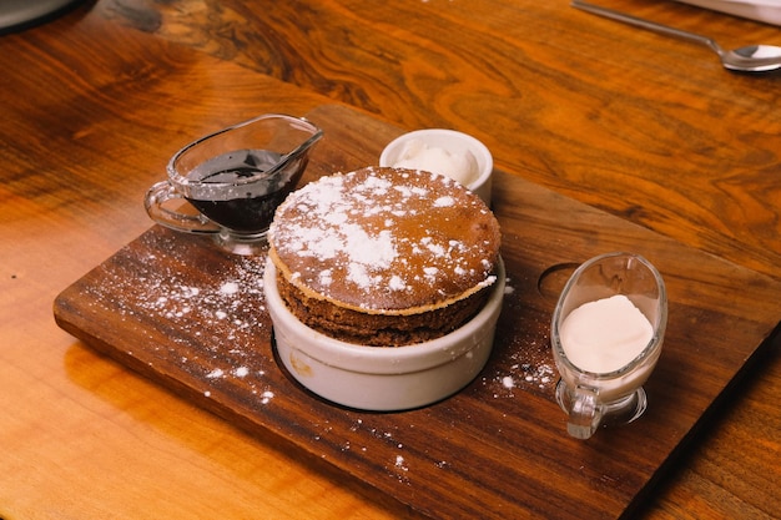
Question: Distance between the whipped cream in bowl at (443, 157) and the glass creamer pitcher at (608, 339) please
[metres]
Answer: Approx. 0.158 m.

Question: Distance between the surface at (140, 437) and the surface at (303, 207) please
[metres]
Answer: Approx. 0.124 m.

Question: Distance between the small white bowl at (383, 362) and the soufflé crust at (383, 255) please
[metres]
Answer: Approx. 0.046 m.

